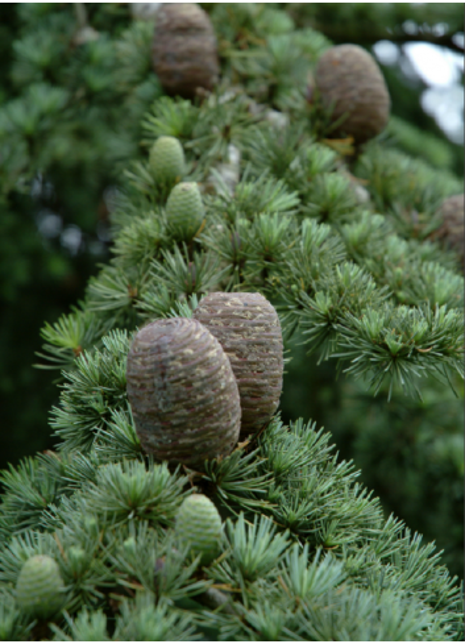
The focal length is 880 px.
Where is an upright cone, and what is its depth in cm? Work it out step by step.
Pixel: (248, 350)
Endpoints: (232, 294), (269, 420)
Apparent size = sqrt((269 - 232)**2 + (420 - 294)**2) = 131 px
Real size ~ 8.0 cm
Depth = focal length * real size / apparent size = 880 * 8.0 / 131 = 53.7 cm
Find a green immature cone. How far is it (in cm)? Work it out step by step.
Pixel: (199, 527)
Endpoints: (191, 494), (207, 565)
Apparent size = sqrt((207 - 191)**2 + (565 - 494)**2) = 73 px
Real size ~ 3.7 cm
Depth = focal length * real size / apparent size = 880 * 3.7 / 73 = 44.6 cm
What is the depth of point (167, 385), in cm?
48.0
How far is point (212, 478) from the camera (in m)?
0.499
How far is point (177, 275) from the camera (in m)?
0.634
